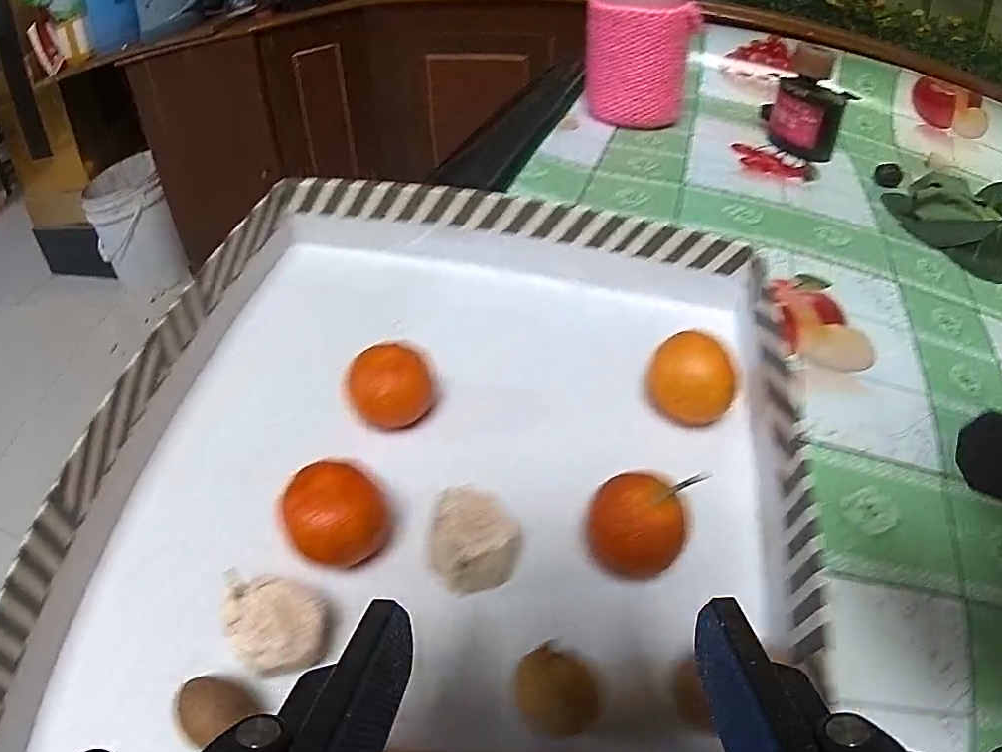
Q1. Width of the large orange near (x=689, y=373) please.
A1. 0.032 metres

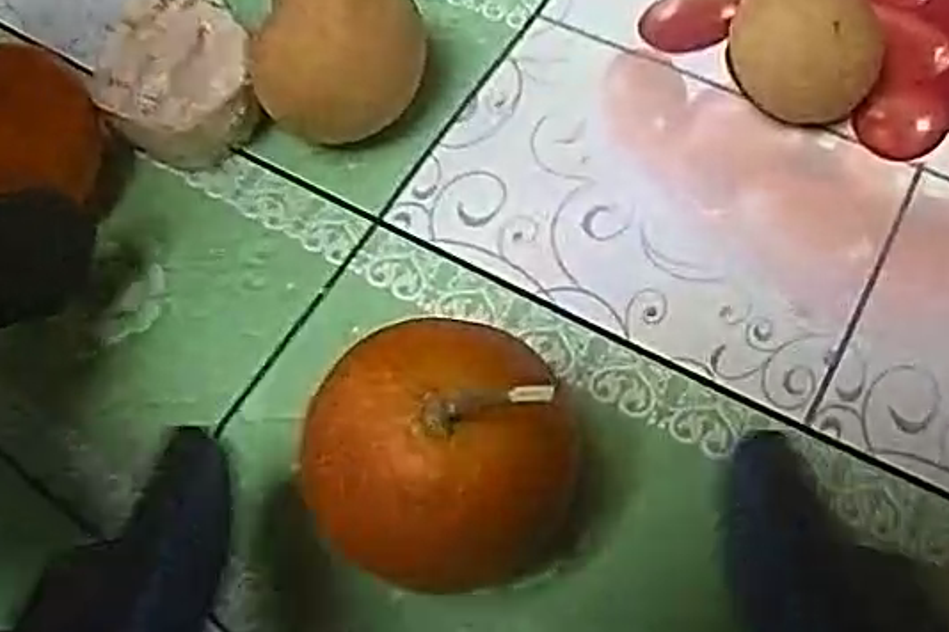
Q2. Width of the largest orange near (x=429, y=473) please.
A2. 0.030 metres

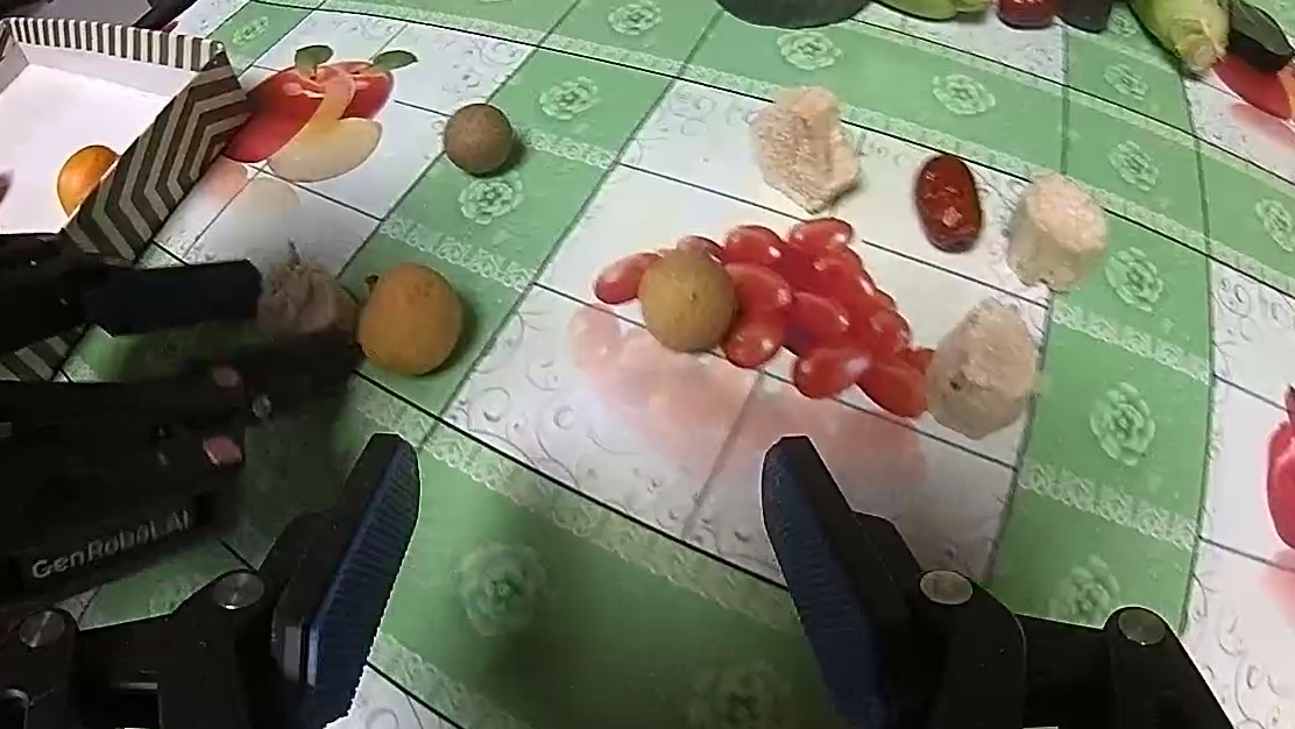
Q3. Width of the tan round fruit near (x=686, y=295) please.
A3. 0.023 metres

